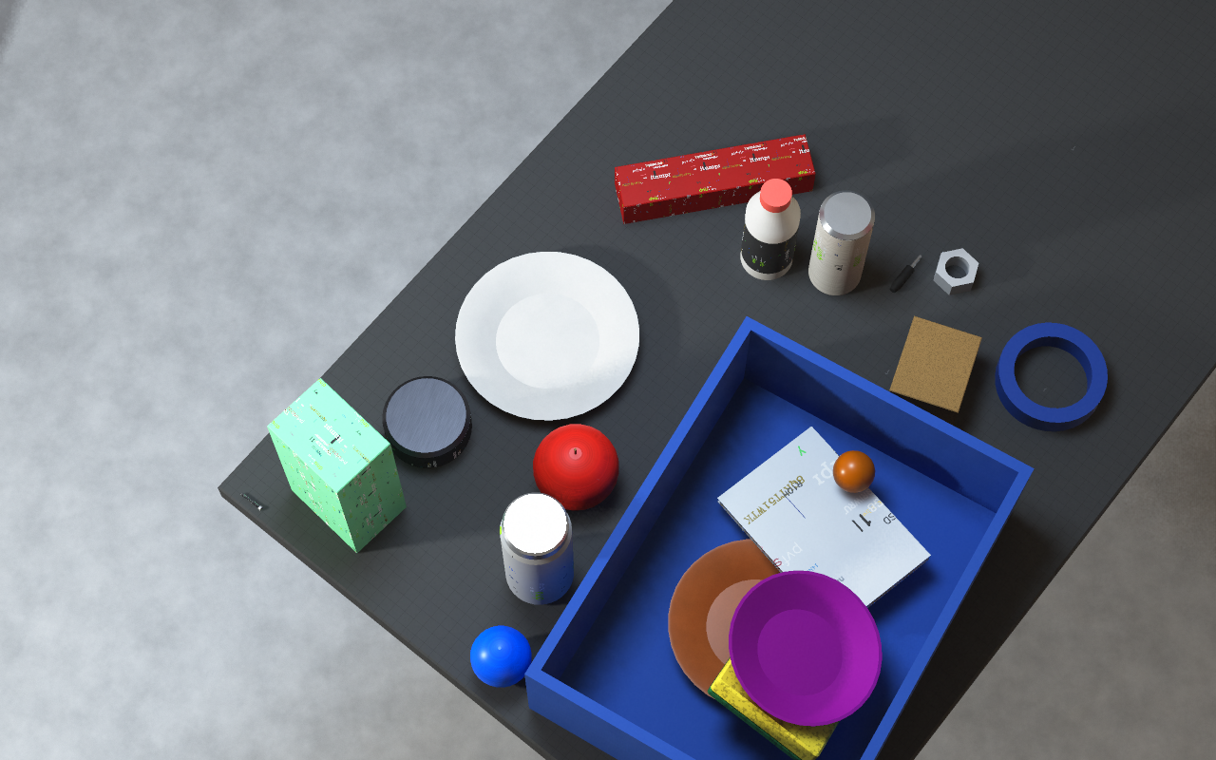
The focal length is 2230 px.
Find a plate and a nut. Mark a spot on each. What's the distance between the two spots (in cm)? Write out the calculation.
Plate: at (547, 335), depth ≈ 221.2 cm
Nut: at (960, 261), depth ≈ 223.6 cm
Gap across the image ≈ 42.0 cm
Depth gap = 223.6 - 221.2 = 2.4 cm
Distance = √(gap across the image² + depth gap²) = √(42.0² + 2.4²) = 42.1 cm
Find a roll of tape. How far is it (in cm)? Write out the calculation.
Position in the image: (1061, 341)
Edge pixels: (1001, 352), (1099, 401)
Apparent size = √((1099 - 1001)² + (401 - 352)²) = 110 px
Physical size ≈ 10.5 cm
Depth = focal length · physical size / apparent size = 2230 · 10.5 / 110 = 212.9 cm
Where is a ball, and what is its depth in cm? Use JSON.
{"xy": [853, 471], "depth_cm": 208.7}
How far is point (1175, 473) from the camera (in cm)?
307.3
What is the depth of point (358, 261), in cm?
319.7
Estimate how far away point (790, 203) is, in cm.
213.9
